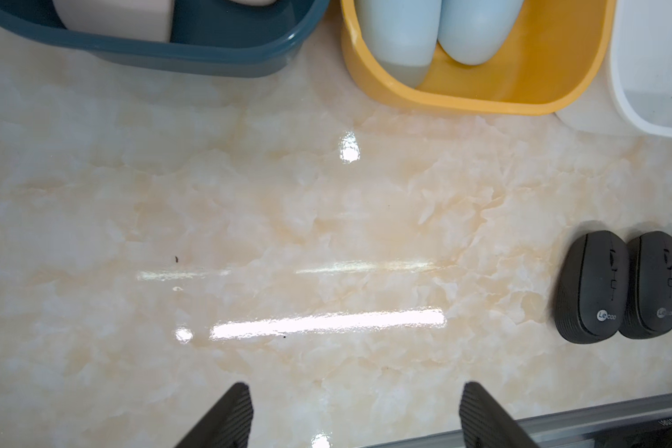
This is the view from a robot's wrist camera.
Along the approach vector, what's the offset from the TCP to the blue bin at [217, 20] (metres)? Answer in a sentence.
Along the tool axis, the blue bin at [217, 20] sits beyond the tool tip by 0.161 m.
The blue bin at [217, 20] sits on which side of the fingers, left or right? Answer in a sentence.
To grasp the blue bin at [217, 20], the jaws have to slide left.
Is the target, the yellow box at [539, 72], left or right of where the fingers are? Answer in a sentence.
Compared with the jaws, the yellow box at [539, 72] is off to the right.
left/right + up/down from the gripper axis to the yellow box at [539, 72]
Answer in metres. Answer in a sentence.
The sideways and vertical offset from the gripper's axis to the yellow box at [539, 72] is 0.130 m to the right and 0.086 m up.
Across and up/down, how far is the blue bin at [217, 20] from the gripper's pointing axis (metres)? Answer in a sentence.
To center the blue bin at [217, 20] on the tool axis, the gripper moves 0.088 m to the left and 0.114 m up.
